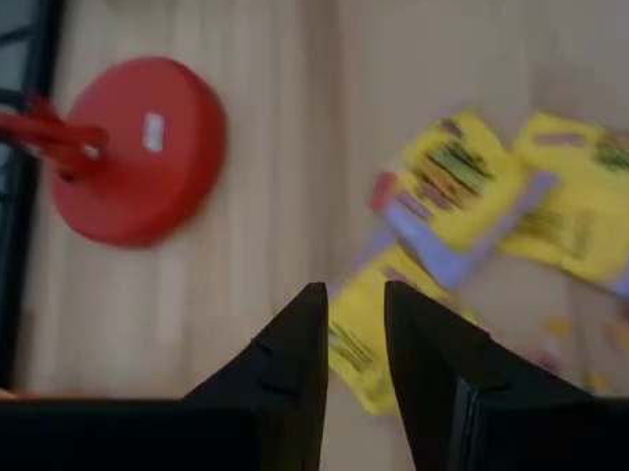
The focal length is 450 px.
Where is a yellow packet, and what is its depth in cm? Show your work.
Pixel: (590, 230)
Opposite edges: (561, 267), (609, 129)
Size in pixels = √((609 − 561)² + (267 − 129)²) = 146 px
Real size ≈ 7.2 cm
Distance = focal length × real size ÷ size in pixels = 450 × 7.2 ÷ 146 = 22.2 cm
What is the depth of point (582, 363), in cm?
21.4
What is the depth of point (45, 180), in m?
0.38
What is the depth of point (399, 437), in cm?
23.6
